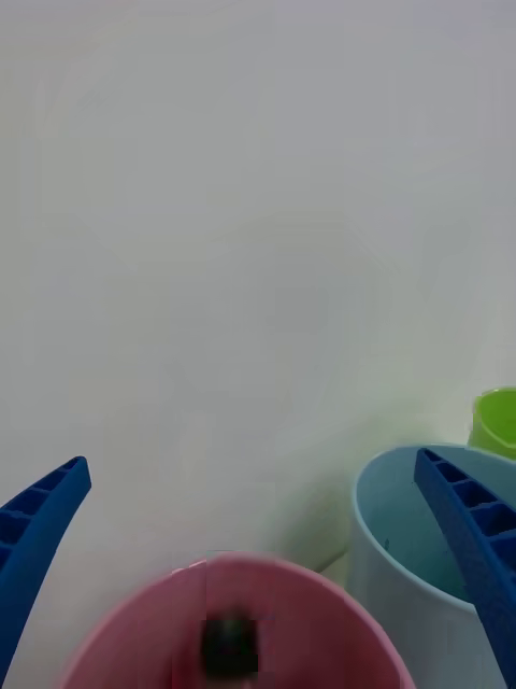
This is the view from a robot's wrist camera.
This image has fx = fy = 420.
[request] Estimate the true distance between the spot at pixel x=105, y=285 and the spot at pixel x=493, y=451.
[reply] 14.5 inches.
[request] When you look at this photo, can you tell me which of the two, the spot at pixel x=256, y=335 or the spot at pixel x=443, y=237, is positioned farther away from the camera that took it?
[reply] The spot at pixel x=443, y=237.
[request] Depth to the spot at pixel x=181, y=659, please.
[reply] 10.3 inches.
[request] From where this photo was taken, how far away is the spot at pixel x=105, y=285?
[reply] 9.5 inches.
[request] Distance between the spot at pixel x=15, y=79 and the spot at pixel x=443, y=237 please
[reply] 14.8 inches.
[request] From where this photo was taken, how far away is the spot at pixel x=248, y=581?
[reply] 10.1 inches.
[request] Is the spot at pixel x=493, y=451 further away from the camera than the spot at pixel x=15, y=79?
[reply] Yes.
